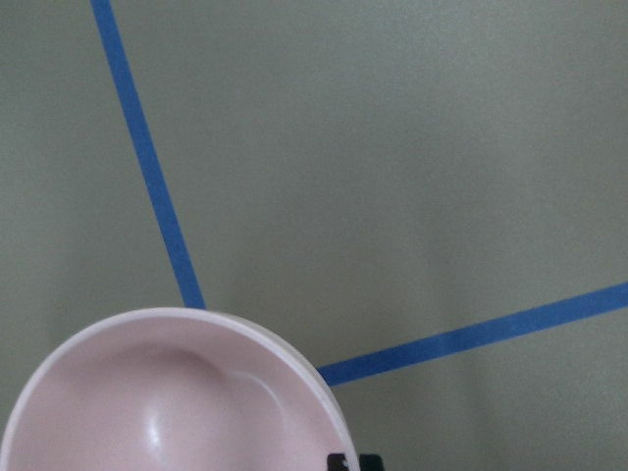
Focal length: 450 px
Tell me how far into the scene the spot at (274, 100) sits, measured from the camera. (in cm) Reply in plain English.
From the lens, the spot at (274, 100) is about 22.6 cm away.

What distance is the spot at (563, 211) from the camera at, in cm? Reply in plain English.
The spot at (563, 211) sits 20.2 cm from the camera.

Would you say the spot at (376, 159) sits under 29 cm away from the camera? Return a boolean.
True

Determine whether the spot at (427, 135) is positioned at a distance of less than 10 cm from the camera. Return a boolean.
False

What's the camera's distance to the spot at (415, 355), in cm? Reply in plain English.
From the viewpoint of this photo, the spot at (415, 355) is 21.1 cm away.

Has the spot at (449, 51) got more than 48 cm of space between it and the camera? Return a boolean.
False

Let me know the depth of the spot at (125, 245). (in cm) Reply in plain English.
Relative to the camera, the spot at (125, 245) sits at a depth of 23.3 cm.

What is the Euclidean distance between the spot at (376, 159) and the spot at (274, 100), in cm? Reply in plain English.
Measured point to point, the spot at (376, 159) and the spot at (274, 100) are 5.9 cm apart.

